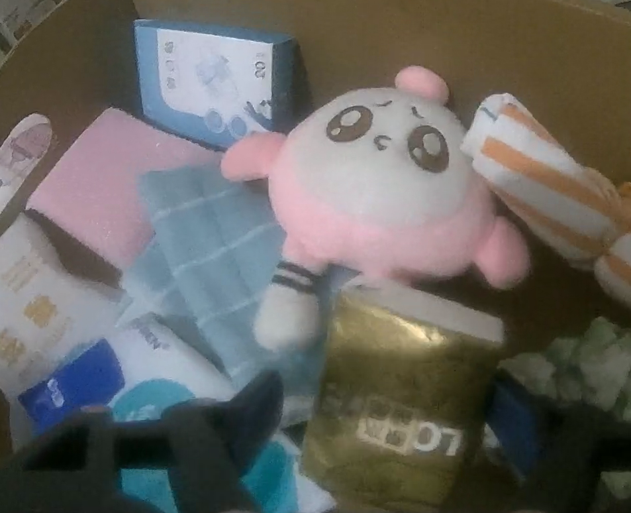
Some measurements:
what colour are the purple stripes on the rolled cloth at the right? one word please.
orange
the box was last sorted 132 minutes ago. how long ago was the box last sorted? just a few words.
132 minutes ago
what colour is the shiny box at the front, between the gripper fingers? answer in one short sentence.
the shiny box is gold.
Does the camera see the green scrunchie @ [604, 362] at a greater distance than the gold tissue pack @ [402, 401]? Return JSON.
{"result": true}
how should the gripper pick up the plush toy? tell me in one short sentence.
grip its soft body gently and lift it straight up.
